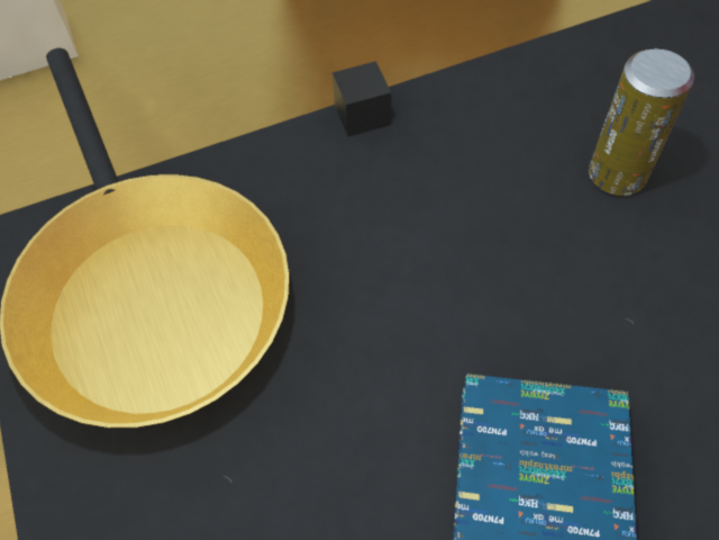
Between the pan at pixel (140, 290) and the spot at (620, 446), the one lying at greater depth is the pan at pixel (140, 290).
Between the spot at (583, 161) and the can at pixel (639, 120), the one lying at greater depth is the spot at (583, 161).
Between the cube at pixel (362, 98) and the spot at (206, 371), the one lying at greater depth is the cube at pixel (362, 98).
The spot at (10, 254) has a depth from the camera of 70.2 centimeters.
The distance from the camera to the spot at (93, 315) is 66.1 centimeters.
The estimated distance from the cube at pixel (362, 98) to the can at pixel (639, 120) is 24.9 centimeters.
